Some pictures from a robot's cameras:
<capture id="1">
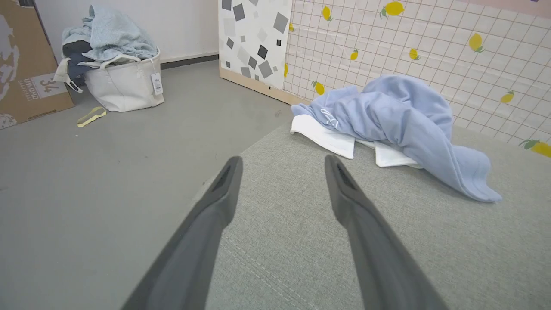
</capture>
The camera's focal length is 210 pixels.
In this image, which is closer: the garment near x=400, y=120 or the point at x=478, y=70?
the garment near x=400, y=120
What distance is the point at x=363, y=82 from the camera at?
94.2 cm
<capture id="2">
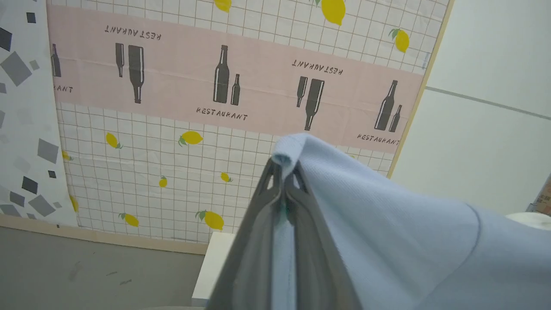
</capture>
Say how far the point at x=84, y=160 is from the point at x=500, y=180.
187.7 cm
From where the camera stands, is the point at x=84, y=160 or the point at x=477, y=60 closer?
the point at x=84, y=160
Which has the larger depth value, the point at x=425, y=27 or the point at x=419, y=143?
the point at x=419, y=143
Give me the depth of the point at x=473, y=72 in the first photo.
71.1 cm
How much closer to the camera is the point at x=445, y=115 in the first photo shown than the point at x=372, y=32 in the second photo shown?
35.2 cm
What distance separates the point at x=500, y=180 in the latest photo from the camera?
105.2 cm
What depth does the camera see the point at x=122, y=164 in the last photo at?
73.8 cm
